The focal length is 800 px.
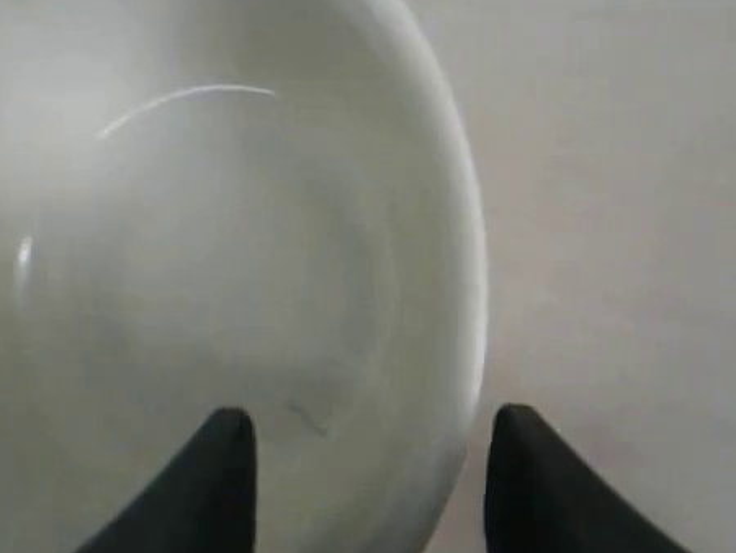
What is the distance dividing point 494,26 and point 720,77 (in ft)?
0.138

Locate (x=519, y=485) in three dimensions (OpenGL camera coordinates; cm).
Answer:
(1.9, -2.6, -10.0)

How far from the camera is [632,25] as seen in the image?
13.7cm

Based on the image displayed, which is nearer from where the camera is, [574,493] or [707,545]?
[574,493]

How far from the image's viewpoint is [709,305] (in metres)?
0.121

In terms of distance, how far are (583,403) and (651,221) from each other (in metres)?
0.031

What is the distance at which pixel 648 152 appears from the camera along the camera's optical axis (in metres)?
0.130

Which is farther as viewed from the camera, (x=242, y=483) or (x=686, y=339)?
(x=686, y=339)

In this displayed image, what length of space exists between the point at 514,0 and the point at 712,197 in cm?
5.3

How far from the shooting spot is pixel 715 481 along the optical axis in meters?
0.116

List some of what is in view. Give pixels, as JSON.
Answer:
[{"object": "white bowl", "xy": [136, 269]}]

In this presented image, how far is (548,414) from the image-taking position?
129 mm

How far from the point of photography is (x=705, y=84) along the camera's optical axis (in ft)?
0.421

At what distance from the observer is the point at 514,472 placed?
0.336 feet

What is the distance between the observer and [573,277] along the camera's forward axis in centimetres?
13.2

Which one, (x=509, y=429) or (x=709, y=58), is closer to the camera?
(x=509, y=429)

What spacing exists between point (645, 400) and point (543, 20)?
7.0 centimetres

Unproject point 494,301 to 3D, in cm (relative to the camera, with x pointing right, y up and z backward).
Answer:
(2.2, -0.4, -13.8)
